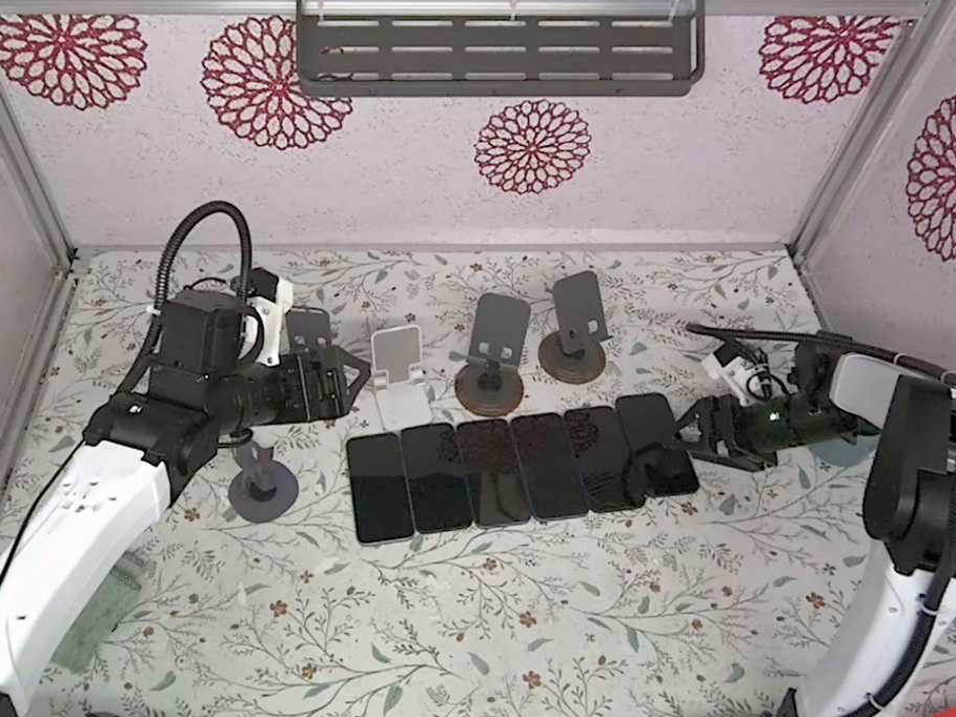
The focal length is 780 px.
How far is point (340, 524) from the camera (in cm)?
94.7
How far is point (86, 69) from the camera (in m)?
1.040
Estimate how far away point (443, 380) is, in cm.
108.2
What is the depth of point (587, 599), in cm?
88.9
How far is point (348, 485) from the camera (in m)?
0.974
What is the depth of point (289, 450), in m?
1.014
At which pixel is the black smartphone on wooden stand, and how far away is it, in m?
(434, 467), 1.000 m
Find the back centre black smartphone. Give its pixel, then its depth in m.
(387, 515), 0.948 m
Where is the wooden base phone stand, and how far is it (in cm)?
(490, 384), 106.1 cm
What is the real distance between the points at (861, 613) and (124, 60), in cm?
101.1
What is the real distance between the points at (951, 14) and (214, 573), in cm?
110.7
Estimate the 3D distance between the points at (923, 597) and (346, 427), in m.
0.653
